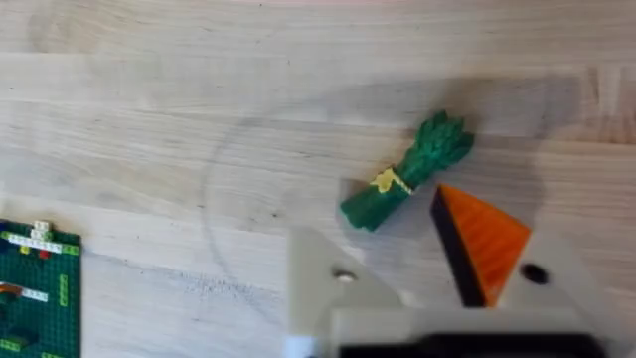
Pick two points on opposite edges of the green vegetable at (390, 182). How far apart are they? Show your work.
Actual size ≈ 9.7 cm
Opposite edges: (347, 218), (464, 122)
Size in the image = √((464 - 347)² + (218 - 122)²) = 151 px
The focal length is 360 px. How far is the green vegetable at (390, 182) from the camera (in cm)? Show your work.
Depth = focal length · actual size / size in the image = 360 · 9.7 / 151 = 23.1 cm
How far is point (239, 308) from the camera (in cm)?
30.8
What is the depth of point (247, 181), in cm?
29.3
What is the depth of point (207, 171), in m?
0.302
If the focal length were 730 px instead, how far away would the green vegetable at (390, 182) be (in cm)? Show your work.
Depth = focal length · actual size / size in the image = 730 · 9.7 / 151 = 46.9 cm
